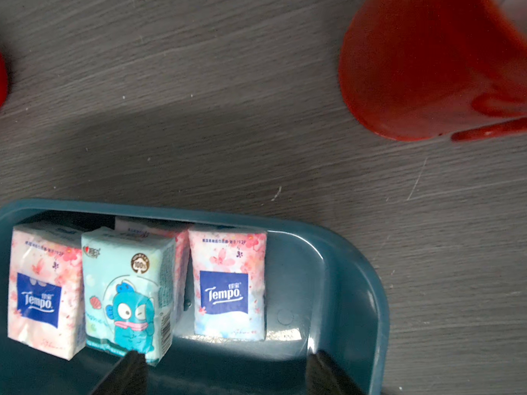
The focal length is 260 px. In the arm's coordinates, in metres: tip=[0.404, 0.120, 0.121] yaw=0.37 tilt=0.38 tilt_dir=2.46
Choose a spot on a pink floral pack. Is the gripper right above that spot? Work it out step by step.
Pink floral pack: pixel (227, 252)
Going straight down, the gripper lands at: (258, 282)
Offset right in the image: about -0.020 m
Offset up in the image: about 0.018 m
Image right, in the arm's axes = (cos(yaw), sin(yaw)) = (cos(0.37), sin(0.37)) = (0.932, 0.362)
Image up, in the arm's axes = (-sin(yaw), cos(yaw)) = (-0.362, 0.932)
Move = offset right * image right + offset up * image up = -0.020 * (0.932, 0.362) + 0.018 * (-0.362, 0.932) = (-0.025, 0.010) m
Target = tip + move = (0.404, 0.120) + (-0.025, 0.010) = (0.379, 0.130) m
Distance to move = sqrt((-0.025)^2 + 0.010^2) = 0.027 m
Lined up (within 0.02 m)? 0.027 >= 0.02, so no
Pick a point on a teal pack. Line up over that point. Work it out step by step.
Teal pack: pixel (128, 262)
Going straight down, the gripper lands at: (258, 282)
Offset right in the image: about -0.069 m
Offset up in the image: about 0.018 m
Image right, in the arm's axes = (cos(yaw), sin(yaw)) = (cos(0.37), sin(0.37)) = (0.932, 0.362)
Image up, in the arm's axes = (-sin(yaw), cos(yaw)) = (-0.362, 0.932)
Move = offset right * image right + offset up * image up = -0.069 * (0.932, 0.362) + 0.018 * (-0.362, 0.932) = (-0.071, -0.008) m
Target = tip + move = (0.404, 0.120) + (-0.071, -0.008) = (0.333, 0.112) m
Distance to move = sqrt((-0.071)^2 + (-0.008)^2) = 0.071 m
Lined up before the move (within 0.02 m)? 0.071 >= 0.02, so no
